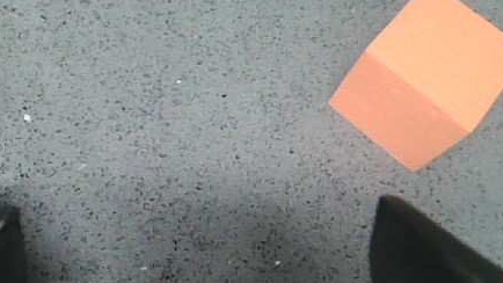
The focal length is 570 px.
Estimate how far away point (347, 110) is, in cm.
31.7
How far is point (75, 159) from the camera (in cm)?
29.6
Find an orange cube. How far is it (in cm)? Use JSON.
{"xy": [430, 75], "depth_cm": 27.0}
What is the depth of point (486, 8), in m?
0.369
